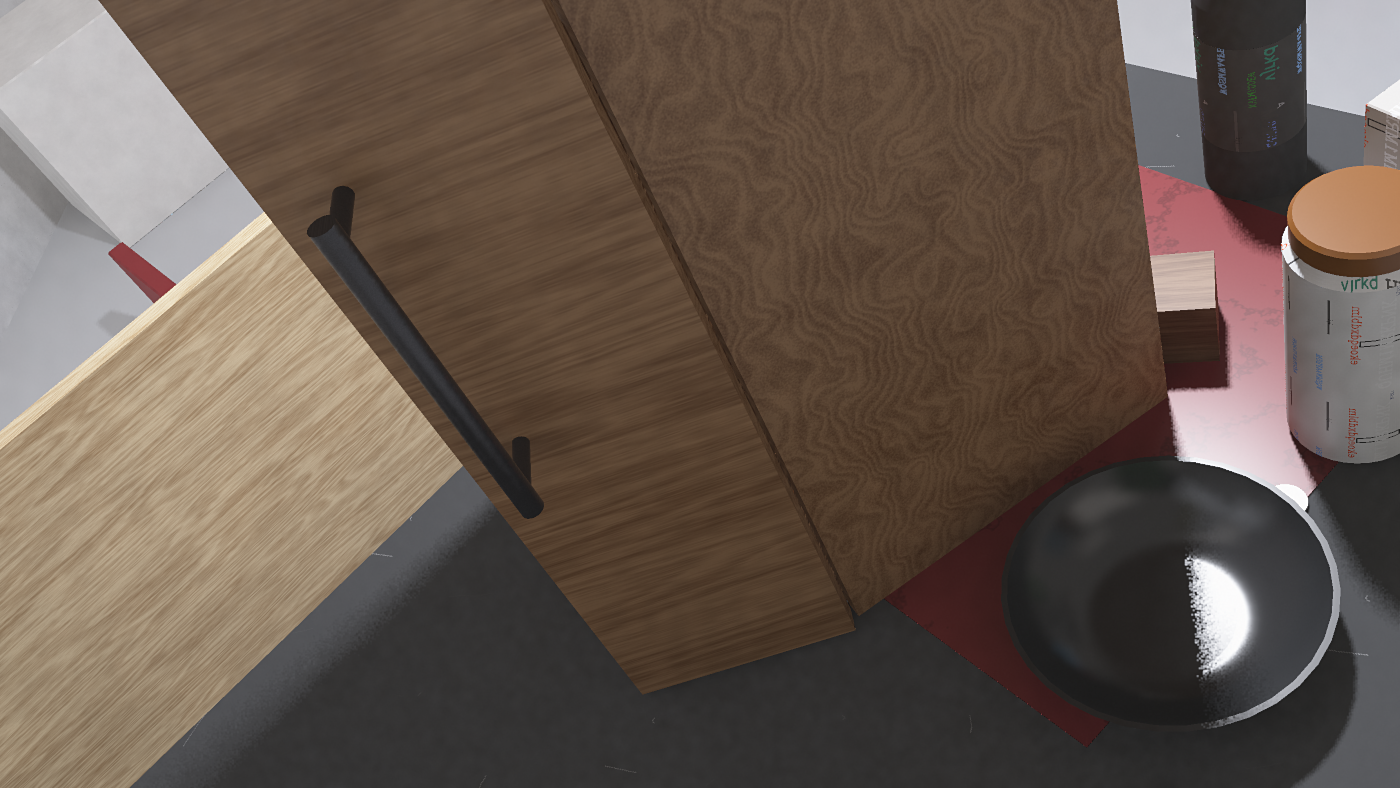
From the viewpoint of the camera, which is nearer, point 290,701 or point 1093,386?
point 1093,386

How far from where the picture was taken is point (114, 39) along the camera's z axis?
298.7 centimetres

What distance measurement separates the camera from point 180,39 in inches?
16.07

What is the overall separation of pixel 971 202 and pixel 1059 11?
0.287ft

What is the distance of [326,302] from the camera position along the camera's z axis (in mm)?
1014

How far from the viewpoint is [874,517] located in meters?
0.661

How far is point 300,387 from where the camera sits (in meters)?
1.027

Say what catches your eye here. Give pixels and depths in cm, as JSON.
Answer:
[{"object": "block", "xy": [1187, 306], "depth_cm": 70.7}]

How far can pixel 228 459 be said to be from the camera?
39.66 inches

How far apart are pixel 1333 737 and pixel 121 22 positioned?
22.44 inches

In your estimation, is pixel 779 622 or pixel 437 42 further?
pixel 779 622

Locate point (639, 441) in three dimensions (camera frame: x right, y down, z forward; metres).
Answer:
(-0.027, 0.021, 0.568)

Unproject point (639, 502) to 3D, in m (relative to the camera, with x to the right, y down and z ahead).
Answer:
(-0.028, 0.051, 0.597)

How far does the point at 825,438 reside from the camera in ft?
1.998

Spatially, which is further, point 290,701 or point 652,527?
point 290,701

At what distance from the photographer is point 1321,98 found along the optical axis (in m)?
2.124

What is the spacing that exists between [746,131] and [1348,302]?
291 millimetres
